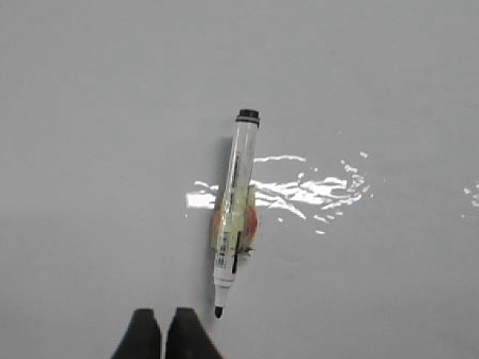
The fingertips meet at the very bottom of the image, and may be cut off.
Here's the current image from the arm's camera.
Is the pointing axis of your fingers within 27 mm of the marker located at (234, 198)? no
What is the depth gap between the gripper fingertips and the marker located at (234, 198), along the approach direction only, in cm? 20.9 cm
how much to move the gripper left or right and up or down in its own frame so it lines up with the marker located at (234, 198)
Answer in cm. 4.8 cm to the right, 4.3 cm down
